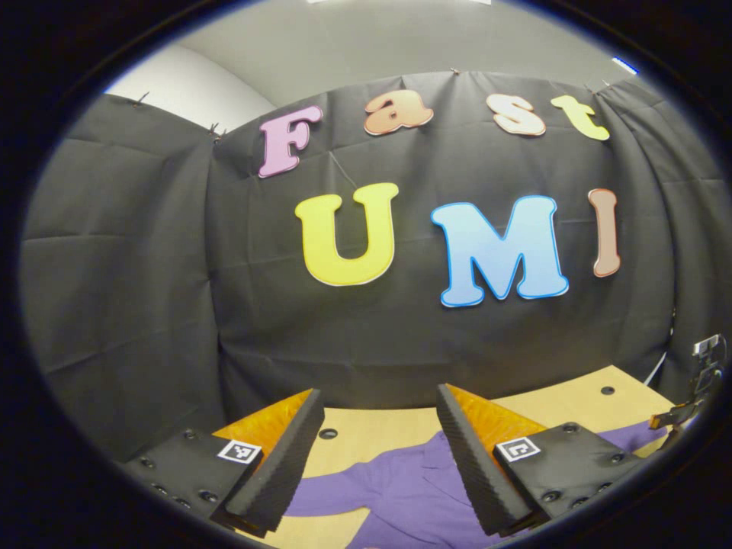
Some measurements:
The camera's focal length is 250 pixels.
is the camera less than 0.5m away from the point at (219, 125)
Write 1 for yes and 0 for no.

0

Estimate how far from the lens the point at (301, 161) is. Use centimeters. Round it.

89cm.

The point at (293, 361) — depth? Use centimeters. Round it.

About 86cm from the camera.

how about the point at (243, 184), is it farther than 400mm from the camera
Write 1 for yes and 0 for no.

1

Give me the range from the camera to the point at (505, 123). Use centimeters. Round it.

It's about 65cm away.

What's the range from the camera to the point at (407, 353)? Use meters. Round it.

It's 0.73m away.

